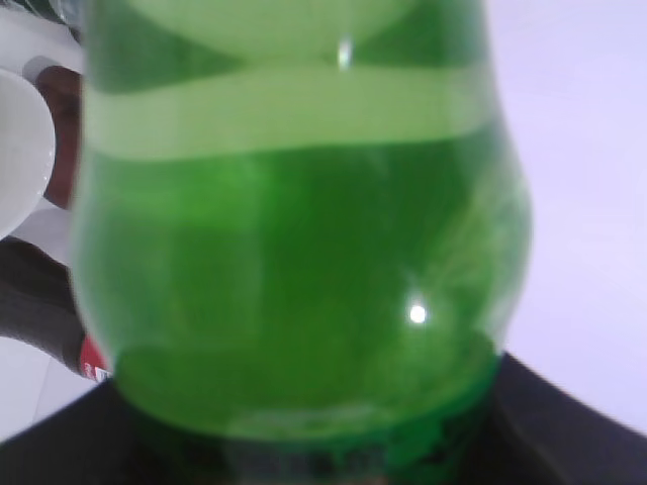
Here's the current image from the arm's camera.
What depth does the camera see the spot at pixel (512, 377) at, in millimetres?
Somewhere near 80 mm.
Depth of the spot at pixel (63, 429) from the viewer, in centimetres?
Its depth is about 6.7 cm.
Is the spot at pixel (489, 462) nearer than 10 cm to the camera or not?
Yes.
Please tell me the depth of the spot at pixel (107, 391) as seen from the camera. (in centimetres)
About 7.7 cm.
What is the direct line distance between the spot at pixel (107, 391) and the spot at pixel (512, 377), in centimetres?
About 6.3 cm apart.
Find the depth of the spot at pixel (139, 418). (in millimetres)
Estimated at 70 mm.
